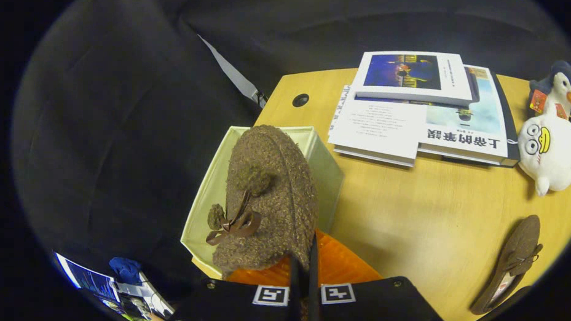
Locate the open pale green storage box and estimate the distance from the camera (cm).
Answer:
[330,169], 32.4 cm

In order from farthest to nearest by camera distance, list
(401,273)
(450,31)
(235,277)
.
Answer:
(450,31) → (401,273) → (235,277)

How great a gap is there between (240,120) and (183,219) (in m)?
0.652

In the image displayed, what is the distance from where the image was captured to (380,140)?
0.318 metres

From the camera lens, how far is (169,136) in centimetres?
76.0

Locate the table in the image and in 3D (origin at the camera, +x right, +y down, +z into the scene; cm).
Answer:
(428,218), at (24.2, 12.0, 27.1)

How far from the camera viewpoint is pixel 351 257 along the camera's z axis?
9.6cm

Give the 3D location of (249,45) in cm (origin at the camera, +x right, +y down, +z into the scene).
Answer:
(-15.9, -51.9, 67.7)

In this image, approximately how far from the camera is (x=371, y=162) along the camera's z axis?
385 millimetres

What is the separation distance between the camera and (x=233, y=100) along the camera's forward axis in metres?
0.963

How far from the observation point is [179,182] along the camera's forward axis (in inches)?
32.92

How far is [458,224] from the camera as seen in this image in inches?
9.15

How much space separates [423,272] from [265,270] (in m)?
0.308

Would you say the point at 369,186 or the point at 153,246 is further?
the point at 153,246

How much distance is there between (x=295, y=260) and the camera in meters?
0.098

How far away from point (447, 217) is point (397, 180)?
0.426 feet

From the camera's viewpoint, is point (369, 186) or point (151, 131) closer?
point (369, 186)

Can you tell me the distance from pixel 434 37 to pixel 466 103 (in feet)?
0.969

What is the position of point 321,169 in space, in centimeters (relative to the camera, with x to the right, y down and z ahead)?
(5.2, 1.5, 29.1)
